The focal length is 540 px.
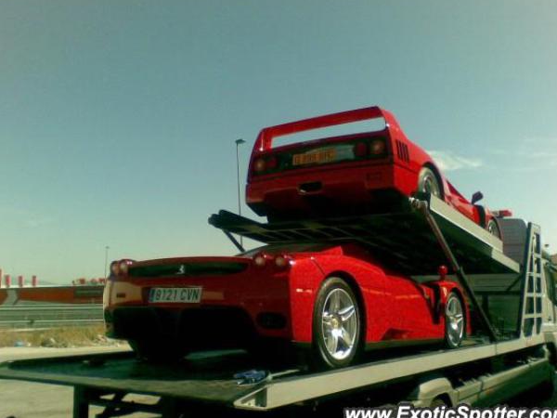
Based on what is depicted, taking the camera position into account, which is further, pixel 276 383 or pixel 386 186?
pixel 386 186

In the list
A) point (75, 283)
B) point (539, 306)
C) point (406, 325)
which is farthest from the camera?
point (75, 283)

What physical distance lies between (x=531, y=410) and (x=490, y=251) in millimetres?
2024

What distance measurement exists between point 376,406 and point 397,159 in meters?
1.92

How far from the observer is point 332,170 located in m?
4.54

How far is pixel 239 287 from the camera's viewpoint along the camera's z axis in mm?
3273

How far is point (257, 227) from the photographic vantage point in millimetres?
5144

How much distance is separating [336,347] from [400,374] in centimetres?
47

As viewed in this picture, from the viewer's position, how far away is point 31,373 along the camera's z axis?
340 cm

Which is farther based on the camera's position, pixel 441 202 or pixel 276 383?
pixel 441 202

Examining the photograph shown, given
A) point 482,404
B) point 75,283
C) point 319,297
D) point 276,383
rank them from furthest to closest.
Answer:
point 75,283 → point 482,404 → point 319,297 → point 276,383

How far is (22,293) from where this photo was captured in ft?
71.5

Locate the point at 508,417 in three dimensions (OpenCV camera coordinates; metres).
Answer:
(2.41, 2.18, 5.65)

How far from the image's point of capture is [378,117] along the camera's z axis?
4.72 metres

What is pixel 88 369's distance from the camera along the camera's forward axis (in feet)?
12.3

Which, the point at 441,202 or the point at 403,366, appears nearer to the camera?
the point at 403,366

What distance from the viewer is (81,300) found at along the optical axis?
22.8 m

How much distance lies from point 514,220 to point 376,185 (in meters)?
4.40

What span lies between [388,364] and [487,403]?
90.2 inches

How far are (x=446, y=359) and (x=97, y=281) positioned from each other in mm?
32676

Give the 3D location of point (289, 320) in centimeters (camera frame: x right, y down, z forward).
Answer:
(6, 64, 311)

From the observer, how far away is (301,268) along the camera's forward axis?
10.6 feet

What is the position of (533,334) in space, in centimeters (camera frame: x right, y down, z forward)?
(308, 152, 652)
